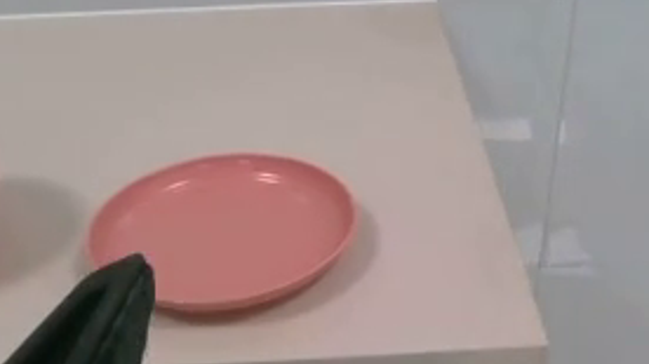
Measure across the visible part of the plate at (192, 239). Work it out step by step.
True size ≈ 16.8 cm
Edges: (88, 255), (358, 216)
Size in the image = √((358 − 88)² + (255 − 216)²) = 273 px
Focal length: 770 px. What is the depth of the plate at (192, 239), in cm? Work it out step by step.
Distance from the camera = focal length × true size ÷ size in the image = 770 × 16.8 ÷ 273 = 47.4 cm
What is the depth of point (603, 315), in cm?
122.3
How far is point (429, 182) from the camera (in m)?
0.551
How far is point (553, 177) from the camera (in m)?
1.058
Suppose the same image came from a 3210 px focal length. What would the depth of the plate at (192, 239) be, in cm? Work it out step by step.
Distance from the camera = focal length × true size ÷ size in the image = 3210 × 16.8 ÷ 273 = 197.5 cm
